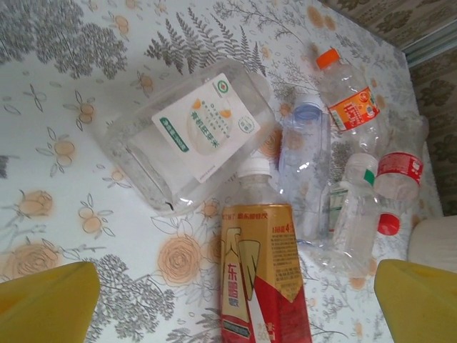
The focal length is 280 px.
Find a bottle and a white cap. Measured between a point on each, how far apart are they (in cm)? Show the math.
Bottle: pixel (262, 299), depth ~ 20.7 cm
White cap: pixel (254, 166), depth ~ 25.5 cm
Difference in the image plane ~ 10.1 cm
Depth difference = 25.5 - 20.7 = 4.8 cm
Straight-line distance = sqrt(difference in the image plane**2 + depth difference**2) = sqrt(10.1**2 + 4.8**2) = 11.2 cm
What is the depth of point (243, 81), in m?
0.256
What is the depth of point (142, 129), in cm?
19.1
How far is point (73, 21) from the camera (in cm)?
23.2
